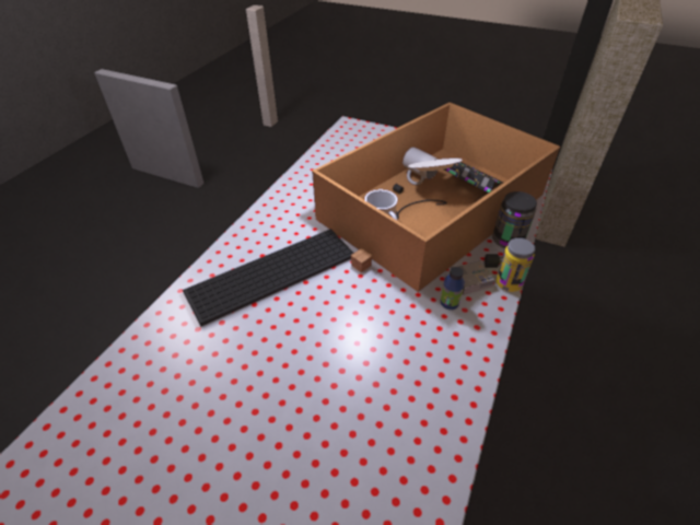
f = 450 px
[request] distance from camera to point (x=399, y=176), in meters? Reply in plain English.
[reply] That's 1.49 metres.
[request] distance from point (x=399, y=176) to point (x=520, y=279), in meters? Reply in plain English.
[reply] Straight line: 0.57 metres.
[request] Tell which is farther away: the box located at (x=474, y=176) or the jar located at (x=515, y=265). Reply in plain English.
[reply] The box, it's more distant.
[request] Now determine: point (x=520, y=279) or point (x=546, y=421), which is farther from the camera? Reply in plain English.
[reply] It would be point (x=546, y=421).
[request] Identify the one closer to the camera: point (x=693, y=411) or the cube located at (x=361, y=260). Reply in plain English.
[reply] The cube located at (x=361, y=260), by the look of it.
[request] Compared with point (x=377, y=151), is point (x=514, y=294) closer to the camera?
[reply] Yes.
[request] distance camera point (x=423, y=205)
Give it in meters. Reply in plain English.
[reply] Estimated at 1.38 metres.
[request] How far is the jar located at (x=515, y=265) to the cube located at (x=361, y=260), in meters? Reply in plain English.
[reply] My estimate is 0.37 metres.
